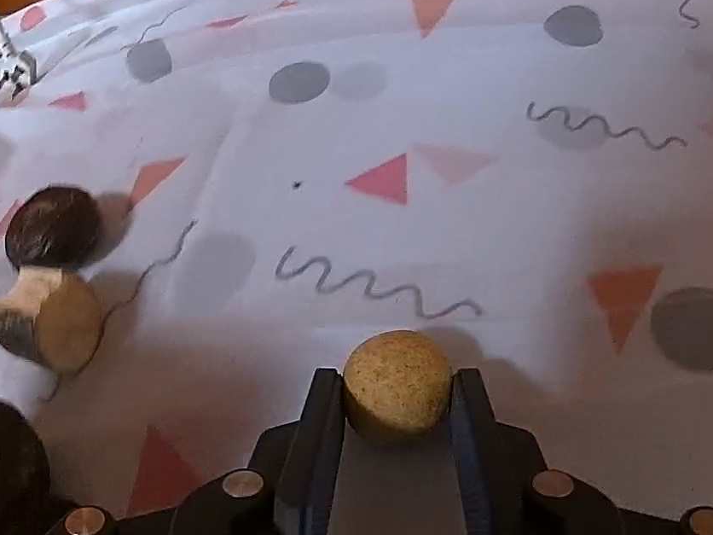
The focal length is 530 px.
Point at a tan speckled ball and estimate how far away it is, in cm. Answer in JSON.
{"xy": [395, 373], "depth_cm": 11.3}
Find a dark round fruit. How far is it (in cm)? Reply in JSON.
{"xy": [54, 230], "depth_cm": 16.7}
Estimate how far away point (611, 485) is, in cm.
10.8
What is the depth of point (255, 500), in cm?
7.4
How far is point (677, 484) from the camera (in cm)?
10.4
